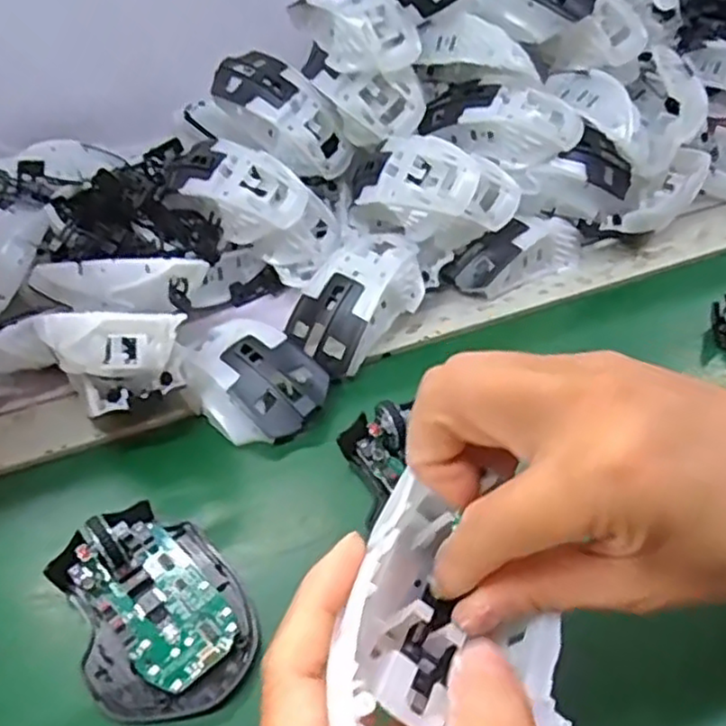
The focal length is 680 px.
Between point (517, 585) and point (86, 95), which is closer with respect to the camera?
point (517, 585)

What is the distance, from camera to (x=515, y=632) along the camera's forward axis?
210mm

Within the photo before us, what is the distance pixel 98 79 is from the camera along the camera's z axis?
0.65 meters

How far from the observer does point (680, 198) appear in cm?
47.7

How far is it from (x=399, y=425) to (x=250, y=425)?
9.0 centimetres

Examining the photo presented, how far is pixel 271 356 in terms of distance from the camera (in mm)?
399

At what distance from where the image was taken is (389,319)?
1.430ft

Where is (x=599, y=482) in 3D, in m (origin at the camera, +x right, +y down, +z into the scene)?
(0.057, 0.029, 0.164)

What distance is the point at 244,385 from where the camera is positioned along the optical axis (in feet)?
1.28

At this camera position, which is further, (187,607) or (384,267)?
(384,267)

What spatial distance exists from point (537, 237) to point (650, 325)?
96mm

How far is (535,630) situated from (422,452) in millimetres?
65

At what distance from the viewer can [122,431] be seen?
1.344 ft

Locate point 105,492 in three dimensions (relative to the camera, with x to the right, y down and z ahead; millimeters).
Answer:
(-147, 74, 387)

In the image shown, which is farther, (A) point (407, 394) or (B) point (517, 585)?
(A) point (407, 394)

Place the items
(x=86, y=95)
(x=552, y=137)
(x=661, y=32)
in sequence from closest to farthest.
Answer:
(x=552, y=137)
(x=661, y=32)
(x=86, y=95)

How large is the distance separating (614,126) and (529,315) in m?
0.14

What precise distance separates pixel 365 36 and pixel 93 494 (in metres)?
0.34

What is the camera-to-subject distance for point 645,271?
47.5cm

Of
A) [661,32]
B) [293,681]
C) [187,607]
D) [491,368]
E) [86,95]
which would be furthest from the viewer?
[86,95]

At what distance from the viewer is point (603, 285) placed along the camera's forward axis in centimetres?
46.7

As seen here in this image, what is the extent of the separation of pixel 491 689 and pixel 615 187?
0.42 meters

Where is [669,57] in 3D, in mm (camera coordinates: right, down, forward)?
(228, -227, 504)
